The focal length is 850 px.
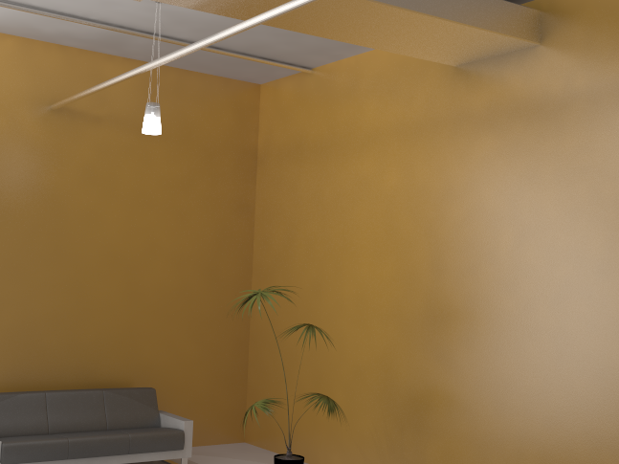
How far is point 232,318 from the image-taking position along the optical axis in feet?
34.3

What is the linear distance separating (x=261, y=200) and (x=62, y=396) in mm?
3409

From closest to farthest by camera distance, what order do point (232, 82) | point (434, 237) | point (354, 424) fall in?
1. point (434, 237)
2. point (354, 424)
3. point (232, 82)

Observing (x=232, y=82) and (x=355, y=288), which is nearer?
(x=355, y=288)

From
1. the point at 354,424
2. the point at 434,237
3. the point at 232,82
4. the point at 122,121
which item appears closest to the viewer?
the point at 434,237

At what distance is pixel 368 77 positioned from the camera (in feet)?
29.8

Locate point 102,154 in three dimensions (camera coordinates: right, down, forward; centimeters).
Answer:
(-234, -88, 950)

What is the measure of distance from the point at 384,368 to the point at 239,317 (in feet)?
8.39

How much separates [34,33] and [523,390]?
6.02 meters

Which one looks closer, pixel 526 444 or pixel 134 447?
pixel 526 444

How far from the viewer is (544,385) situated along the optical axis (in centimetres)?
701

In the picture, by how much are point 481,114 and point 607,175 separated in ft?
4.78

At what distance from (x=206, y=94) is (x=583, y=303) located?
5.41 m

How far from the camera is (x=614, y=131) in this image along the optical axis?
6.64 meters

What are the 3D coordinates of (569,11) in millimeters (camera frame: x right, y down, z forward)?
(2145, -1817, 7046)

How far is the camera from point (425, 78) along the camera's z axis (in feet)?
27.5

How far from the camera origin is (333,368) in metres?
9.22

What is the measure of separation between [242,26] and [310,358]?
464cm

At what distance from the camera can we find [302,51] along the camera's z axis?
9183 millimetres

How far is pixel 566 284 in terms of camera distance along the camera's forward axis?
6.90 metres

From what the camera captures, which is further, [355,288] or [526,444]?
[355,288]

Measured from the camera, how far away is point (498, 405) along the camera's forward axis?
7375mm

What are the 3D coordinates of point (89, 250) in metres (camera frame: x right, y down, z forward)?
(-2.45, 0.20, 9.38)
